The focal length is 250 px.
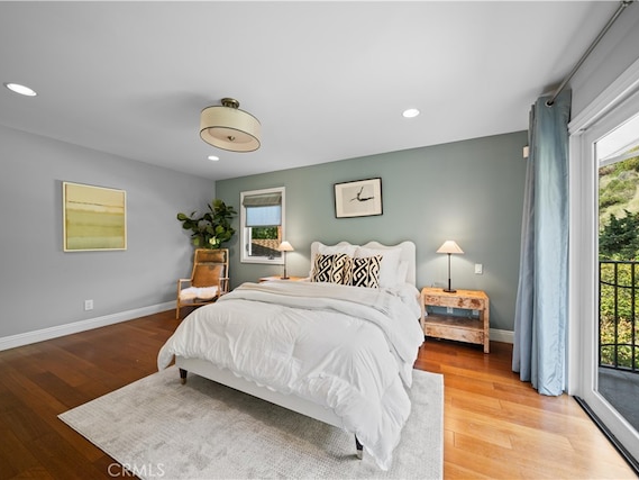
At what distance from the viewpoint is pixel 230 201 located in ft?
16.1

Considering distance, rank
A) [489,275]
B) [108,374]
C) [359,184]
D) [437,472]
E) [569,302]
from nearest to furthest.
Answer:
[437,472]
[569,302]
[108,374]
[489,275]
[359,184]

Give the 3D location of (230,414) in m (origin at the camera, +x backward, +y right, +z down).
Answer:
(-1.70, -0.60, 1.19)

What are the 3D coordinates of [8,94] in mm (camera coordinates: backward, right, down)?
(-2180, -2616, -1222)

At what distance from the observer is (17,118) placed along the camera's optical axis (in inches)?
102

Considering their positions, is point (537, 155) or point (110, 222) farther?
point (110, 222)

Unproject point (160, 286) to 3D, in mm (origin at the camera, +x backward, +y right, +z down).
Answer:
(-4206, -2639, 765)

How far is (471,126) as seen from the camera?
8.48 feet

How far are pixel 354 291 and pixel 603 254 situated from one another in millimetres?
1771

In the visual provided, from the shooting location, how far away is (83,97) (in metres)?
2.18

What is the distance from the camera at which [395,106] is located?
223 cm

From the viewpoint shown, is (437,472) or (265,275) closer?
(437,472)

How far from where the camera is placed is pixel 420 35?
1440 mm

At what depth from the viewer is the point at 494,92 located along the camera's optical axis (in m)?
1.98

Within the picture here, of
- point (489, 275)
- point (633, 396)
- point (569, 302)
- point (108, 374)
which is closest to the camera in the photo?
point (633, 396)

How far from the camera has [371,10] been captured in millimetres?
1295

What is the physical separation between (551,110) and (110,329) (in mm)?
5294

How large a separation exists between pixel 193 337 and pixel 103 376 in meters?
1.11

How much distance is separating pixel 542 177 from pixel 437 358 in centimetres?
186

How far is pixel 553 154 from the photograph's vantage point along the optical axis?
1.84m

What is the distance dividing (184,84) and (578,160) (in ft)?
10.1

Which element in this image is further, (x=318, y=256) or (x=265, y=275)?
(x=265, y=275)

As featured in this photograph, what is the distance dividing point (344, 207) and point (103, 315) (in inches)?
146
